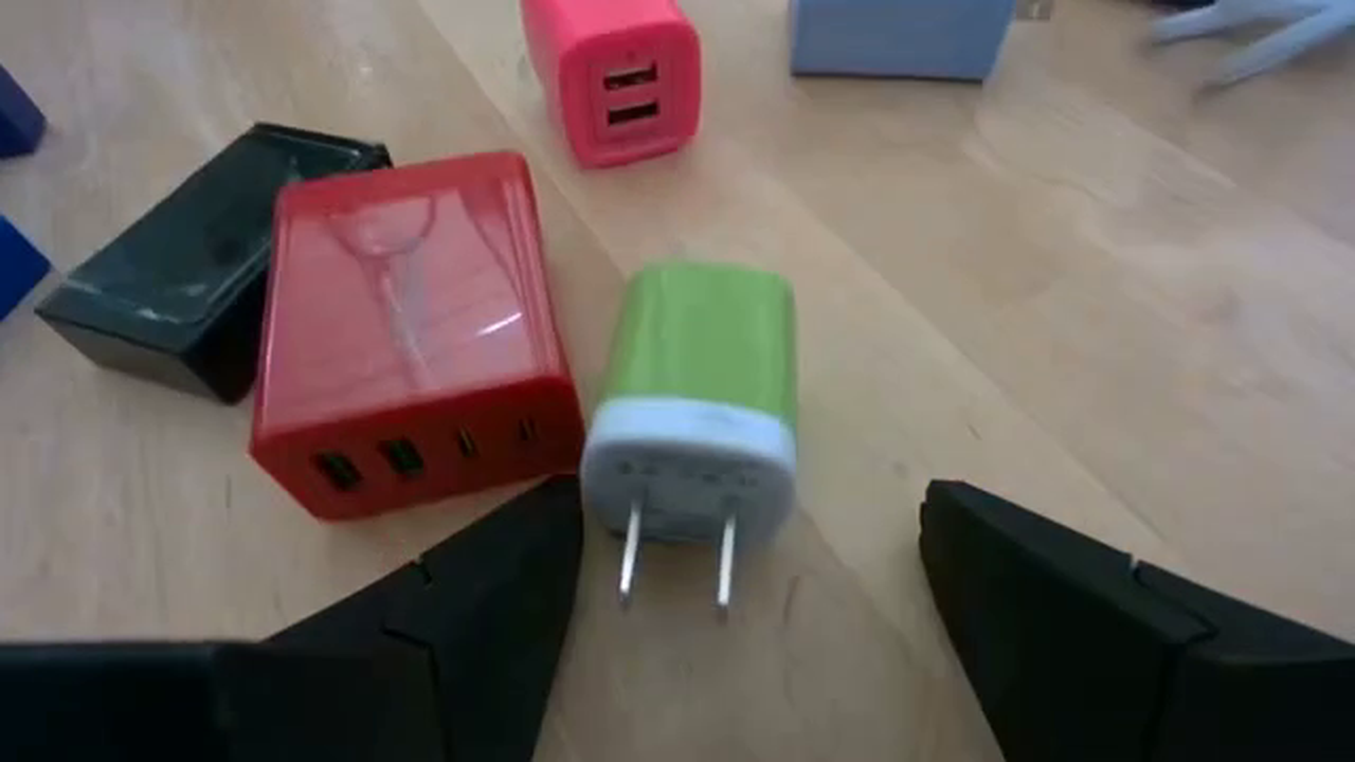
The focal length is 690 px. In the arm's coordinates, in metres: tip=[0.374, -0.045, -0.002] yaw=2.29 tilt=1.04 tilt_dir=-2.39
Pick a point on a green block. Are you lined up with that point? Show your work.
Green block: at (689, 392)
Spot straight below the gripper: (747, 501)
Error right in the picture ≈ -0.008 m
Error up in the picture ≈ -0.001 m
Picture right, in the arm's axes = (cos(yaw), sin(yaw)) = (cos(2.29), sin(2.29)) = (-0.659, 0.752)
Picture up, in the arm's axes = (-sin(yaw), cos(yaw)) = (-0.752, -0.659)
Move = error right × picture right + error up × picture up = -0.008 × (-0.659, 0.752) + (-0.001) × (-0.752, -0.659) = (0.006, -0.005) m
Goal = tip + move = (0.374, -0.045) + (0.006, -0.005) = (0.380, -0.050) m
Distance to move = √(0.006² + (-0.005)²) = 0.008 m
Lined up (within 0.02 m)? 0.008 < 0.02, so yes
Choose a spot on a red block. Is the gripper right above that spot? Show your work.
Red block: at (413, 327)
Spot straight below the gripper: (747, 501)
Error right in the picture ≈ -0.048 m
Error up in the picture ≈ 0.014 m
Picture right, in the arm's axes = (cos(yaw), sin(yaw)) = (cos(2.29), sin(2.29)) = (-0.659, 0.752)
Picture up, in the arm's axes = (-sin(yaw), cos(yaw)) = (-0.752, -0.659)
Move = error right × picture right + error up × picture up = -0.048 × (-0.659, 0.752) + 0.014 × (-0.752, -0.659) = (0.021, -0.045) m
Goal = tip + move = (0.374, -0.045) + (0.021, -0.045) = (0.395, -0.090) m
Distance to move = √(0.021² + (-0.045)²) = 0.050 m
Lined up (within 0.02 m)? 0.050 ≥ 0.02, so no
